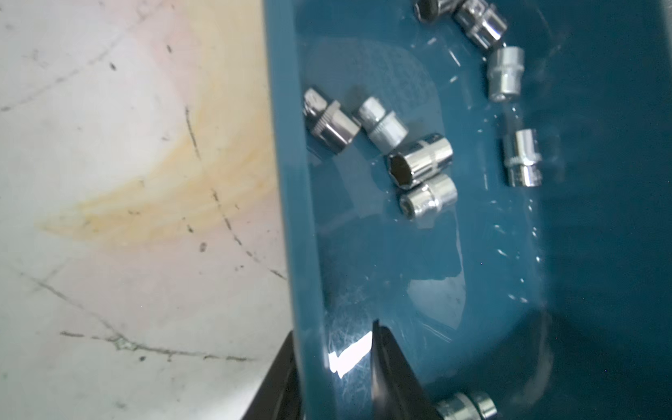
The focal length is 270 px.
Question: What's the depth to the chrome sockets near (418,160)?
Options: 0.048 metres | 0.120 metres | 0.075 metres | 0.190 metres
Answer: 0.120 metres

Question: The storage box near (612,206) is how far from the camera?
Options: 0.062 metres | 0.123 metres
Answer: 0.123 metres

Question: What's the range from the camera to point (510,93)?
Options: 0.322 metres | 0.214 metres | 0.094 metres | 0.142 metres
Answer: 0.142 metres

